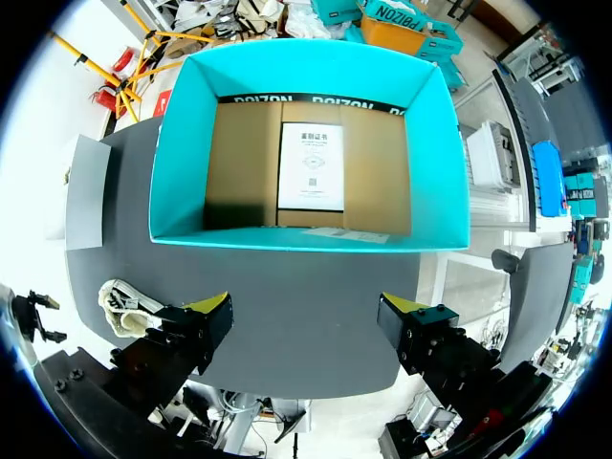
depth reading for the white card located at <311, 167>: 346 mm
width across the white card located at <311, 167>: 112 mm
